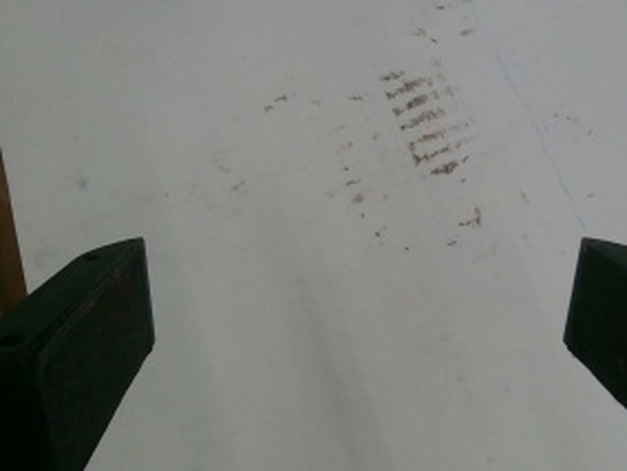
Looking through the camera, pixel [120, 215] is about 10.6 inches away.
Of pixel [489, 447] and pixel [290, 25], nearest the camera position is pixel [489, 447].
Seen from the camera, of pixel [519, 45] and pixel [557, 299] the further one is pixel [519, 45].
